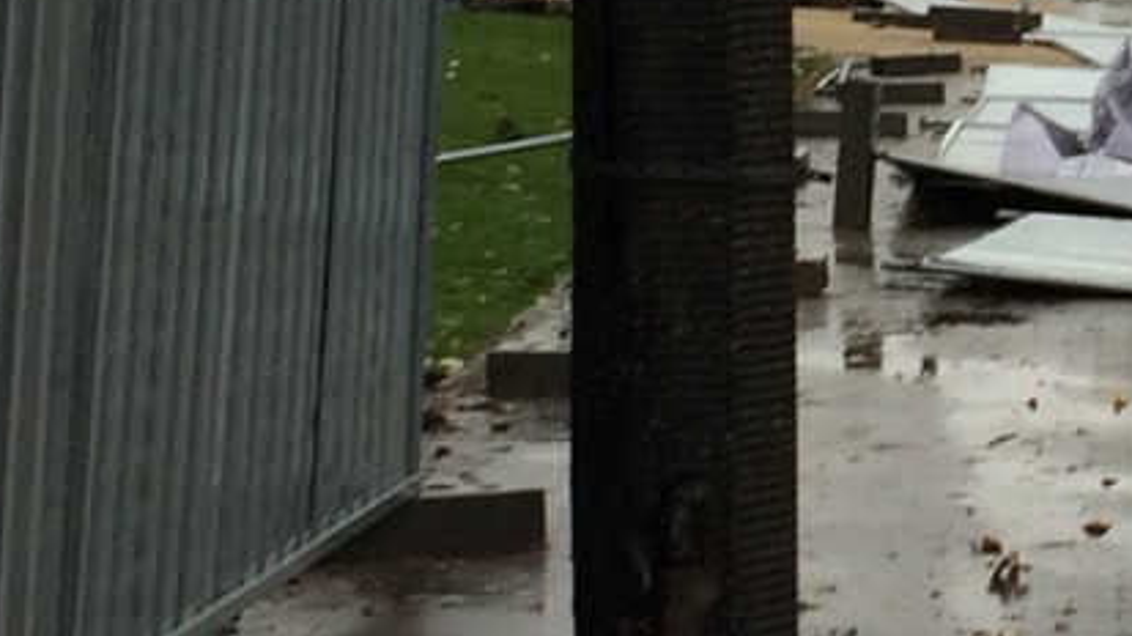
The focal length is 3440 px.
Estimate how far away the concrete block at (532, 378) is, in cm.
959.4
